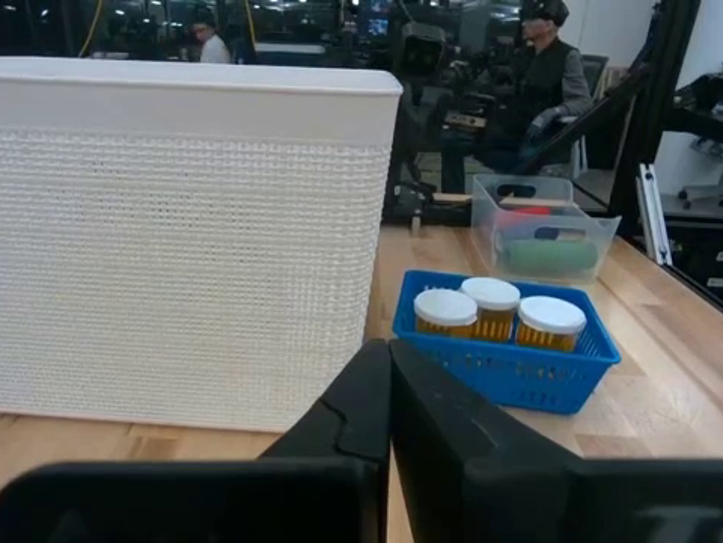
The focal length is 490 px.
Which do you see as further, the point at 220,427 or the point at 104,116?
the point at 220,427

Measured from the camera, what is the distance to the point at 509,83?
1.98 m

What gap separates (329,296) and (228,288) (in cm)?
5.5

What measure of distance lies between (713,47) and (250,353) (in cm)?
467.7

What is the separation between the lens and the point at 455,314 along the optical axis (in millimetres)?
341

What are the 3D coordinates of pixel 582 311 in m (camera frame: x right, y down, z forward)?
(0.158, 0.029, 0.353)

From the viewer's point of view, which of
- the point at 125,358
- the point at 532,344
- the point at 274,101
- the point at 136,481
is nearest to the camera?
the point at 136,481

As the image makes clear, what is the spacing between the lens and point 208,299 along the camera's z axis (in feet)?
0.88

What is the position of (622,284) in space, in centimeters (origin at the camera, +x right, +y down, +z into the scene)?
(30.7, 1.5, 57.8)

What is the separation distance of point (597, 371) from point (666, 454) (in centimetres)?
7.2

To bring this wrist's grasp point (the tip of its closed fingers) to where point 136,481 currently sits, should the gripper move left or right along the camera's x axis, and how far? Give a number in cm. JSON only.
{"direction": "left", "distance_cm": 2.3}

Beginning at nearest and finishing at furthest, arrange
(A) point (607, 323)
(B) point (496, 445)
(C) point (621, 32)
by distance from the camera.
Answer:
1. (B) point (496, 445)
2. (A) point (607, 323)
3. (C) point (621, 32)

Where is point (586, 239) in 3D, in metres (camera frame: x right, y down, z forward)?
(0.253, -0.036, 0.554)

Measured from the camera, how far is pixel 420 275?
420 mm

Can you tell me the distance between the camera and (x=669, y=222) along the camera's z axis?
75.9 cm

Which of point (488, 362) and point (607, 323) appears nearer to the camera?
point (488, 362)

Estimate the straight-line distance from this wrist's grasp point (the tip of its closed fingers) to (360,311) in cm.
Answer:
16.3

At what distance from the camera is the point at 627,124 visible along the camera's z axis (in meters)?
0.72

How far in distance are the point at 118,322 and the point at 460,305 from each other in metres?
0.22

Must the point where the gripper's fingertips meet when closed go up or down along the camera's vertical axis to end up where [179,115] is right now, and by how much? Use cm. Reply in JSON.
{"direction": "up", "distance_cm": 9.3}

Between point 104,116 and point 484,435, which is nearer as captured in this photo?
point 484,435

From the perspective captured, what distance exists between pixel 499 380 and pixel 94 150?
28.4cm

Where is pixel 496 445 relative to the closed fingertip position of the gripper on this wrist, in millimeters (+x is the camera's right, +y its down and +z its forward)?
(10, 1, -49)

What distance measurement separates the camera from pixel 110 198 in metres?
0.24

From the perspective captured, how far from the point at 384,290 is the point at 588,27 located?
411.0 centimetres

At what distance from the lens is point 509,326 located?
0.36m

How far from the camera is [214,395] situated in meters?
0.29
